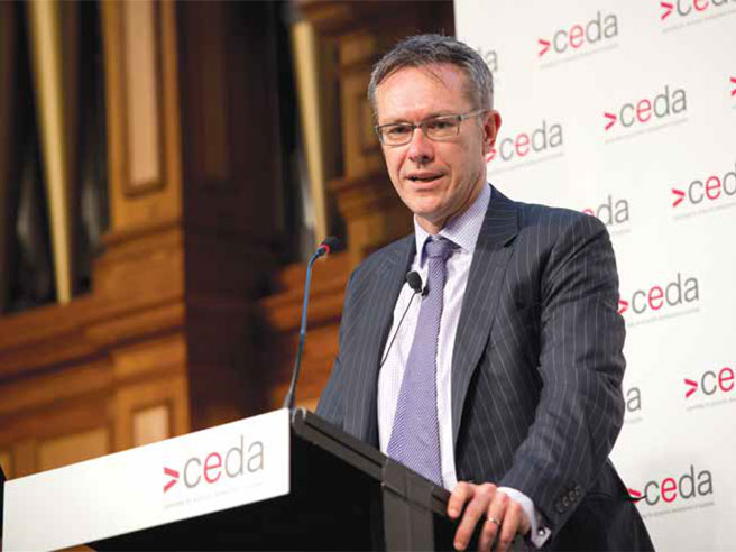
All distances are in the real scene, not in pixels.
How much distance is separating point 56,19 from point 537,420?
9638 mm

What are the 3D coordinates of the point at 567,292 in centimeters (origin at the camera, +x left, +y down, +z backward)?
(-37, 3, -527)

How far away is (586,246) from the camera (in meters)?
5.39

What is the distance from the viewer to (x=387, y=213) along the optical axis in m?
12.2

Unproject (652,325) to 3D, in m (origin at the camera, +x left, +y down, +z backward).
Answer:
(-0.78, 0.14, -7.76)

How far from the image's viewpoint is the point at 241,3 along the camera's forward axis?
1402 centimetres

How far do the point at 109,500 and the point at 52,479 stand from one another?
25cm

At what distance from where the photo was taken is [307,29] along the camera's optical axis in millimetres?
13485

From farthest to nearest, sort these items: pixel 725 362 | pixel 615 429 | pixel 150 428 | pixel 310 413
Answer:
pixel 150 428 → pixel 725 362 → pixel 615 429 → pixel 310 413

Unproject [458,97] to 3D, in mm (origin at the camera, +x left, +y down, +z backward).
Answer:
(-181, -358, -5632)

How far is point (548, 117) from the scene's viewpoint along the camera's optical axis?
8.53m

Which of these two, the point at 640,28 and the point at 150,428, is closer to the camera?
the point at 640,28

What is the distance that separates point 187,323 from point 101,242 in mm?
1094

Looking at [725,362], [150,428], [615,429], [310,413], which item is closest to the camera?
[310,413]

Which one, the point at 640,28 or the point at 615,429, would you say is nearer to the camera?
the point at 615,429

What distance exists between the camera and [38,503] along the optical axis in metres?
4.57

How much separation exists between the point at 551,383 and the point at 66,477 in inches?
36.9

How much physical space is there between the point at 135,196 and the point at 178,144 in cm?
35

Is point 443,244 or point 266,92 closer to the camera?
point 443,244

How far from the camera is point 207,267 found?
12.8 m

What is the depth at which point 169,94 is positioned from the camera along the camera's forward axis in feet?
42.8

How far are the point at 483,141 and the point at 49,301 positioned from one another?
898 cm

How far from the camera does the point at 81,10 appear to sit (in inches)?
573
